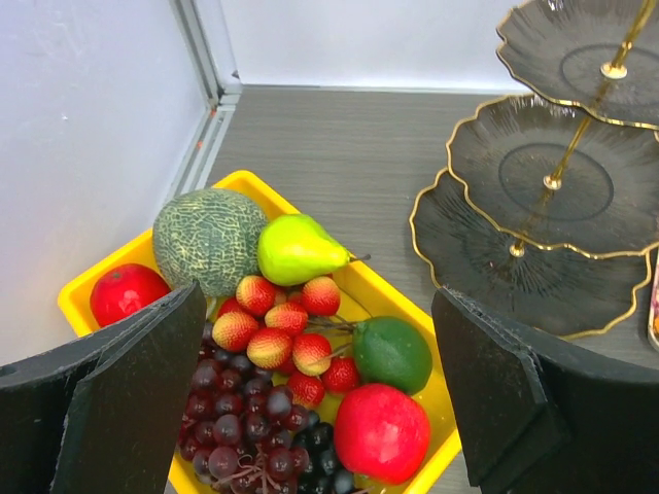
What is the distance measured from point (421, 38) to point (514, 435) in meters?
0.643

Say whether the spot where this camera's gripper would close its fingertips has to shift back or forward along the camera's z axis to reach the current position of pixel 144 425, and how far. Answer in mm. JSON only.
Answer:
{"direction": "back", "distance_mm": 52}

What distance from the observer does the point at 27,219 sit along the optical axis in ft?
1.216

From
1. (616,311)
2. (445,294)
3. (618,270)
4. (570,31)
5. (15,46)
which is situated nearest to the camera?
(445,294)

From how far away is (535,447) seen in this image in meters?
0.080

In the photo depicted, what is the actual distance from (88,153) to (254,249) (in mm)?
226

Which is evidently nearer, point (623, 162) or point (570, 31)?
point (570, 31)

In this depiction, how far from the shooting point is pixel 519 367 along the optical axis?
8.6cm

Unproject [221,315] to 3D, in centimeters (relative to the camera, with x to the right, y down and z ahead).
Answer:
(-10.6, 6.4, 39.2)

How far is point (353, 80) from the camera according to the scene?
26.70 inches

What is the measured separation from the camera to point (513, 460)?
0.295ft

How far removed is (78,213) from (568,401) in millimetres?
483

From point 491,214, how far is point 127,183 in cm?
43.3

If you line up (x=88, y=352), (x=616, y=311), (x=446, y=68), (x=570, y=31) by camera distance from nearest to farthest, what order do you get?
(x=88, y=352) < (x=570, y=31) < (x=616, y=311) < (x=446, y=68)

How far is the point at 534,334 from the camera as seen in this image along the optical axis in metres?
0.097

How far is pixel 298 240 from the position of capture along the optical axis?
1.201ft

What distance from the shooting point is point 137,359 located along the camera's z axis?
9.3 cm

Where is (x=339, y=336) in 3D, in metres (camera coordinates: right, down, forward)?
(0.009, 0.085, 0.398)

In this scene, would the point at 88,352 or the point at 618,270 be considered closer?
the point at 88,352

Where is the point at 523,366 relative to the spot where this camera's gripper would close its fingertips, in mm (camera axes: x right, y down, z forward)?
(44, 7, -65)

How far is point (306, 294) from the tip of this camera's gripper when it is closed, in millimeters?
234

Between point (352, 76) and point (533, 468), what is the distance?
67.9 centimetres

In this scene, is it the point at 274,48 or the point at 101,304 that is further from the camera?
the point at 274,48

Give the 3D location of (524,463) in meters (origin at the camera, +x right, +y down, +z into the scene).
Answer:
(0.041, 0.046, 0.085)

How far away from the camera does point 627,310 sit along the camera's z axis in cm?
38.5

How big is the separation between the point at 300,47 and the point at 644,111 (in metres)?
0.531

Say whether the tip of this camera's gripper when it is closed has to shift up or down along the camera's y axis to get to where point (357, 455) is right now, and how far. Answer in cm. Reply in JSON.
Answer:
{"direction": "down", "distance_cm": 13.8}
